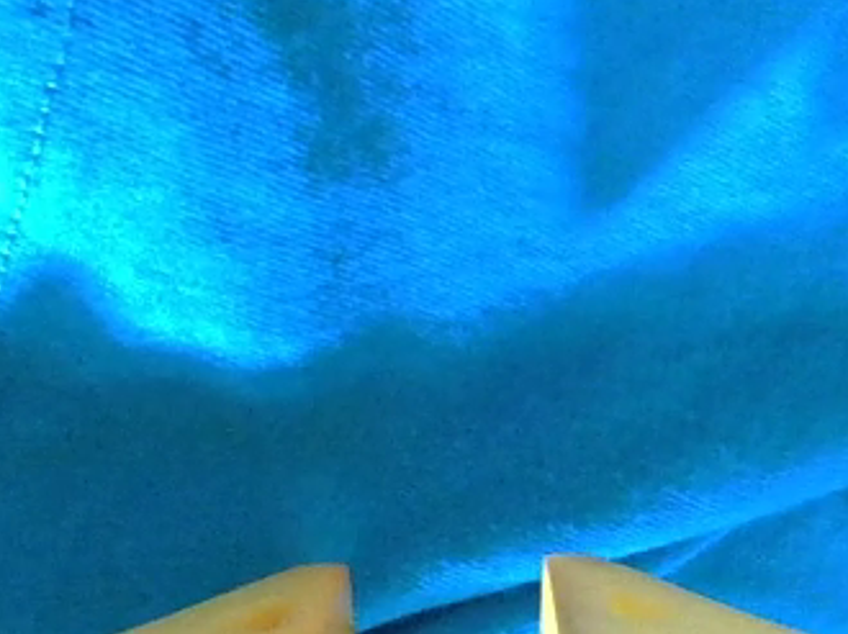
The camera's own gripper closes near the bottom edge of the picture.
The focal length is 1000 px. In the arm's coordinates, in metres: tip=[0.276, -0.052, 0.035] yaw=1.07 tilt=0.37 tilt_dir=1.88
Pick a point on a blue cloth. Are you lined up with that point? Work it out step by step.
Blue cloth: at (355, 116)
Spot straight below the gripper: (407, 530)
Offset right in the picture ≈ -0.004 m
Offset up in the picture ≈ 0.045 m
Picture right, in the arm's axes = (cos(yaw), sin(yaw)) = (cos(1.07), sin(1.07)) = (0.480, 0.877)
Picture up, in the arm's axes = (-sin(yaw), cos(yaw)) = (-0.877, 0.480)
Move = offset right × picture right + offset up × picture up = -0.004 × (0.480, 0.877) + 0.045 × (-0.877, 0.480) = (-0.041, 0.018) m
Goal = tip + move = (0.276, -0.052) + (-0.041, 0.018) = (0.235, -0.034) m
Distance to move = √((-0.041)² + 0.018²) = 0.045 m
Lined up (within 0.02 m)? 0.045 ≥ 0.02, so no
